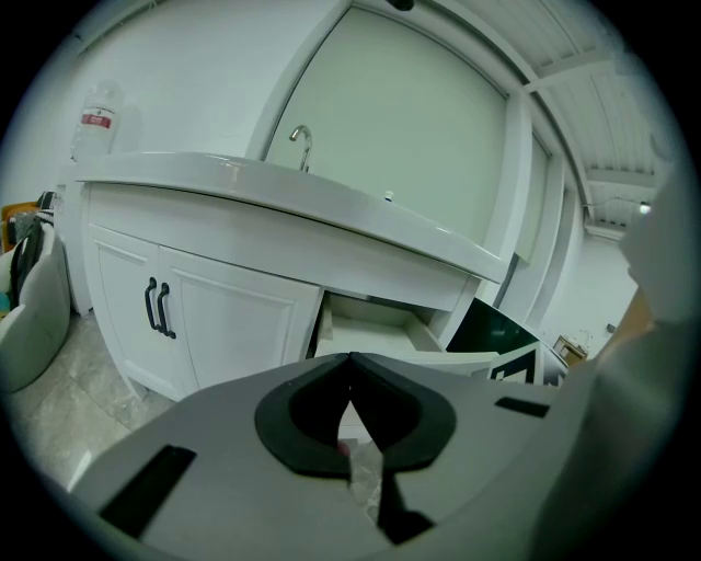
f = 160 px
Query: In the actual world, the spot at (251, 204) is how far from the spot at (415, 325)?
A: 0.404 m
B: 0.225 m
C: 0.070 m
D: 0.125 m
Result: A
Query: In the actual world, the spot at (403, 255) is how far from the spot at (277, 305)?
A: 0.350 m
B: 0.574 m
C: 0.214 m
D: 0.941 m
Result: C
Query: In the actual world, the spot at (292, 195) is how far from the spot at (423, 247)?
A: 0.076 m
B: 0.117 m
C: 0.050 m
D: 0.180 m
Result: D
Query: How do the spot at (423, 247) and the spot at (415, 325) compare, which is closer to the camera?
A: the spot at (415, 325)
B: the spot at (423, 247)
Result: B
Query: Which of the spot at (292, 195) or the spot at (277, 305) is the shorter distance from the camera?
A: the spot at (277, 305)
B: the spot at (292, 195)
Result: B
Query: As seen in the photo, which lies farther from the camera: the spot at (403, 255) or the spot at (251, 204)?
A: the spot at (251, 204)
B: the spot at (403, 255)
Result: B
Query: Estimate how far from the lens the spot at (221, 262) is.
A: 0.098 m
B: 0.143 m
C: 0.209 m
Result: C
